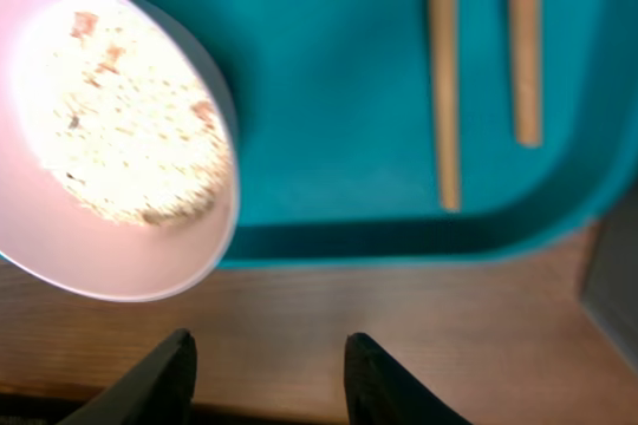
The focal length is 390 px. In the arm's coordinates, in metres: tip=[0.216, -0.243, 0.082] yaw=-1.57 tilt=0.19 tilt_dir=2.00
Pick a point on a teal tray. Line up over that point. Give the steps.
Teal tray: pixel (321, 59)
Spot straight below the gripper: (303, 191)
Gap right in the picture ≈ 0.005 m
Gap up in the picture ≈ 0.055 m
Picture right, in the arm's axes = (cos(yaw), sin(yaw)) = (cos(-1.57), sin(-1.57)) = (0.001, -1.000)
Picture up, in the arm's axes = (-sin(yaw), cos(yaw)) = (1.000, 0.001)
Move = gap right × picture right + gap up × picture up = 0.005 × (0.001, -1.000) + 0.055 × (1.000, 0.001) = (0.055, -0.005) m
Target = tip + move = (0.216, -0.243) + (0.055, -0.005) = (0.271, -0.248) m
Distance to move = √(0.055² + (-0.005)²) = 0.055 m
Already lined up (within 0.02 m)? 0.055 ≥ 0.02, so no
